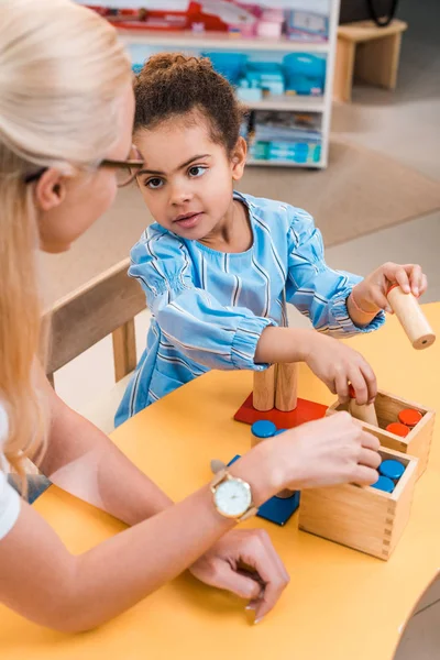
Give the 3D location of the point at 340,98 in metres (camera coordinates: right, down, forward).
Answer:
(0.74, -1.41, 4.78)

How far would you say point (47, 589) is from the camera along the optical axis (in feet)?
2.86

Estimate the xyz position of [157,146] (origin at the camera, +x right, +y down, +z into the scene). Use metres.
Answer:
(-0.11, -0.31, 1.34)

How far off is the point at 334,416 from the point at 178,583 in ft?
0.96

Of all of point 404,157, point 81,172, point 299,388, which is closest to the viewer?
point 81,172

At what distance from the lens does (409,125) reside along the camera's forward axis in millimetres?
4383

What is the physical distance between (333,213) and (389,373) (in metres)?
2.28

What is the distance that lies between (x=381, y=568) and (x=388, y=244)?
8.14ft

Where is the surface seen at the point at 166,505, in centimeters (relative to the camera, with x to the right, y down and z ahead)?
(-7, 24, 107)

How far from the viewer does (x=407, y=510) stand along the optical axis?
107 centimetres

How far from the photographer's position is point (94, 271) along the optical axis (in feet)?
10.4

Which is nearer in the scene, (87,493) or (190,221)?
(87,493)

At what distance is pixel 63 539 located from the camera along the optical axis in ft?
3.44

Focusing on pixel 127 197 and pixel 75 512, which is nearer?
pixel 75 512

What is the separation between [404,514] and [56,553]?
46 cm

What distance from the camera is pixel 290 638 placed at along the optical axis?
0.92 m

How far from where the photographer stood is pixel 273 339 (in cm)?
127

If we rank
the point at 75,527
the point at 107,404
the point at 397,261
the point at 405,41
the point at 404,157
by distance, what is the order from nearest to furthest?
the point at 75,527 → the point at 107,404 → the point at 397,261 → the point at 404,157 → the point at 405,41

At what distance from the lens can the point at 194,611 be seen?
3.15ft

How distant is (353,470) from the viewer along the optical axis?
0.97 m

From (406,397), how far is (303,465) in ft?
1.43

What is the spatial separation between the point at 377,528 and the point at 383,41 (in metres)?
4.41

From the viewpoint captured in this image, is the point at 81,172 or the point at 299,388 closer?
the point at 81,172
